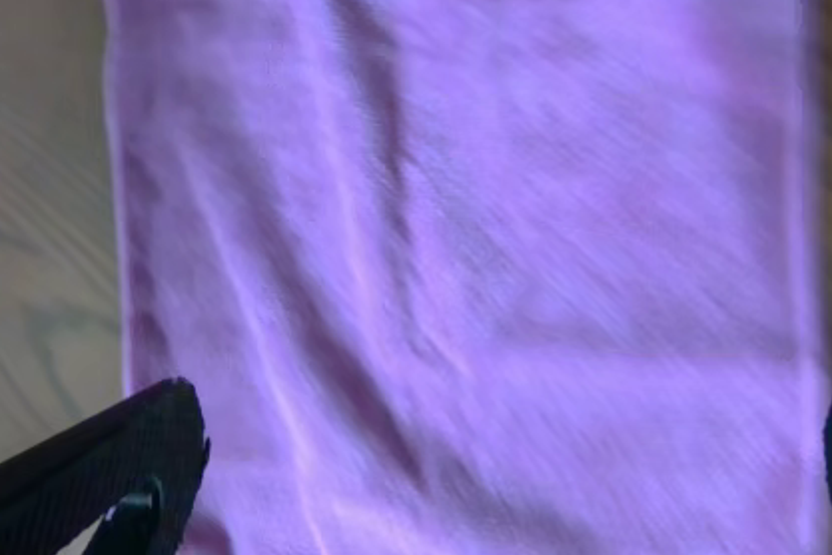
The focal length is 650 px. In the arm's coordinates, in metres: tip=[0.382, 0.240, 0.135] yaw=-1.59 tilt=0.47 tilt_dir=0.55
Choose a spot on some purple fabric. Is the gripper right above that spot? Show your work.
Purple fabric: at (465, 128)
Where the gripper would land: (615, 279)
Offset right in the picture: about -0.056 m
Offset up in the picture: about 0.055 m
Picture right, in the arm's axes = (cos(yaw), sin(yaw)) = (cos(-1.59), sin(-1.59)) = (-0.019, -1.000)
Picture up, in the arm's axes = (-sin(yaw), cos(yaw)) = (1.000, -0.019)
Move = offset right * picture right + offset up * picture up = -0.056 * (-0.019, -1.000) + 0.055 * (1.000, -0.019) = (0.056, 0.055) m
Goal = tip + move = (0.382, 0.240) + (0.056, 0.055) = (0.438, 0.295) m
Length of the move = sqrt(0.056^2 + 0.055^2) = 0.078 m
Lined up (within 0.02 m)? 0.078 >= 0.02, so no
